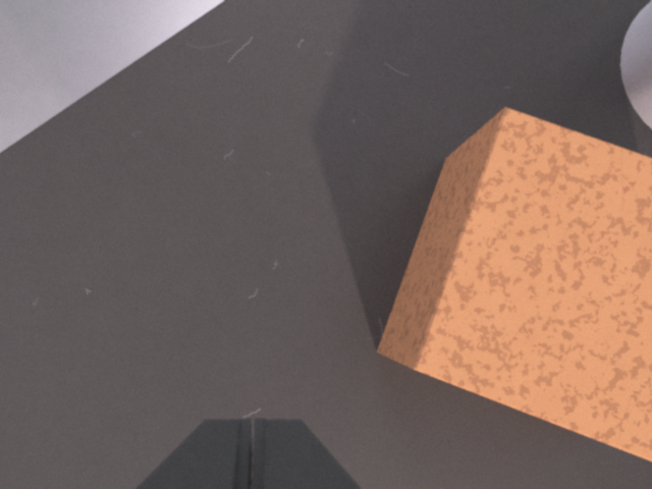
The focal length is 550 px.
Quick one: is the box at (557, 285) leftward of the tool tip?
no
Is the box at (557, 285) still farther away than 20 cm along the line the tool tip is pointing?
no
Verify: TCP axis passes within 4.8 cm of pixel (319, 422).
no
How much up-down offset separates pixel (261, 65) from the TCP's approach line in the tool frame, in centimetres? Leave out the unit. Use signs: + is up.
+3.9
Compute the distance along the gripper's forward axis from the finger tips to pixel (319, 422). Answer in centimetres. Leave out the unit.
11.8
